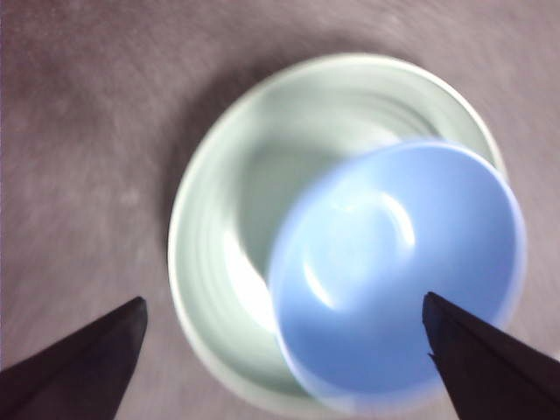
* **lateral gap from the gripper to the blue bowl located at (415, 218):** right 3.0 inches
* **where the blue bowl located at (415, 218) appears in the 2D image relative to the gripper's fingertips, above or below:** above
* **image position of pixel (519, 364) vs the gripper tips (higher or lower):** lower
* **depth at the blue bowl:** 9.3 inches
